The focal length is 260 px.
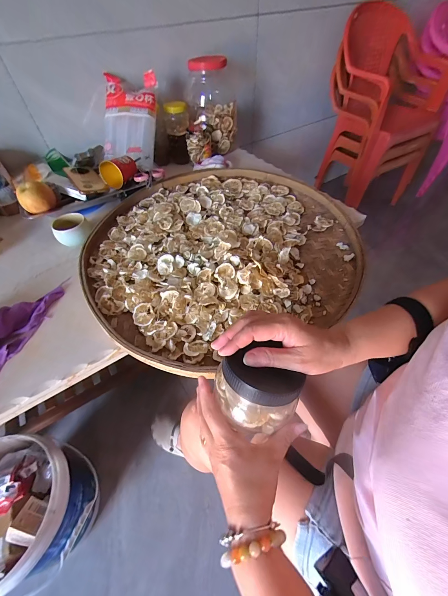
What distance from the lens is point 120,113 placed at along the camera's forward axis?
0.79 m

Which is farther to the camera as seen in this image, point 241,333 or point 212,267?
point 212,267

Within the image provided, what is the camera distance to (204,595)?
628mm

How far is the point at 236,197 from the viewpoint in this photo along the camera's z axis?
2.535 feet

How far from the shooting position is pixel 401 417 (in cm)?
19.7

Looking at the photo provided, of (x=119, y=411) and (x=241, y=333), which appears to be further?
(x=119, y=411)

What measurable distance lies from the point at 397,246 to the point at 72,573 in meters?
1.73

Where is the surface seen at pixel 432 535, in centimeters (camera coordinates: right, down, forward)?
(11.2, 12.8, 13.9)

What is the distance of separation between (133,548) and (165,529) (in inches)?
3.38

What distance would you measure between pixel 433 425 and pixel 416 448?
0.061ft

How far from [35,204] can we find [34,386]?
47.3 cm

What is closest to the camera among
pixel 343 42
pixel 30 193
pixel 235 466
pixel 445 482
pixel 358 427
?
pixel 445 482

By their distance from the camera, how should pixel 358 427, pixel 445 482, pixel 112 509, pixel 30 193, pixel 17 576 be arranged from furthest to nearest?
pixel 112 509
pixel 30 193
pixel 17 576
pixel 358 427
pixel 445 482

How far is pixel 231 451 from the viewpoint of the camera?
285 millimetres

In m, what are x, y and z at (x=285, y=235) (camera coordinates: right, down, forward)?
(0.152, -0.154, 0.641)

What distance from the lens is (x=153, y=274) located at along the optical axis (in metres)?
0.56

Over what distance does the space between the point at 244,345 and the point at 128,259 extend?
42.5 cm

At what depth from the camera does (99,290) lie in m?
0.55

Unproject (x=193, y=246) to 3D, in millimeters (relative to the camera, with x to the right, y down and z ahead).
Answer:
(-73, -126, 626)

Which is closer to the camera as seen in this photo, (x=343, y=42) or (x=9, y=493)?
(x=9, y=493)

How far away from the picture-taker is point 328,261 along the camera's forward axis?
60.8 centimetres

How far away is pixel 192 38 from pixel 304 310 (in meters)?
1.17

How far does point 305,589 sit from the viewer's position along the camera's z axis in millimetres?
236
